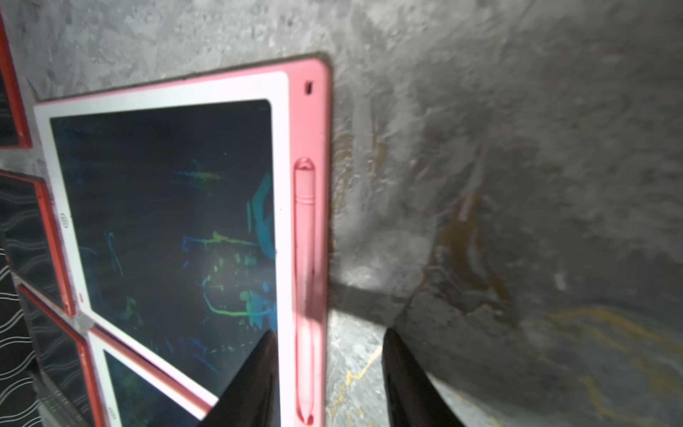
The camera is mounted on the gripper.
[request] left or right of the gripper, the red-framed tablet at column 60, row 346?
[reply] Left.
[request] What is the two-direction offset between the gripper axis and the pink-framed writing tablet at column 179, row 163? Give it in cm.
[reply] Left by 8.2 cm and up by 5.2 cm.
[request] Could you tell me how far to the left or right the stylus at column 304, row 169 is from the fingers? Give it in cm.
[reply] Left by 1.1 cm.
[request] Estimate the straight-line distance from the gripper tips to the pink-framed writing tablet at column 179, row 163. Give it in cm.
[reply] 11.3 cm.
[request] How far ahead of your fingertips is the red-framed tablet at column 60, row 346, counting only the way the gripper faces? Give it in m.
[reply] 0.141 m.
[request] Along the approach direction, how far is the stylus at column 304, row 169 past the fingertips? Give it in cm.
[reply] 2.5 cm.
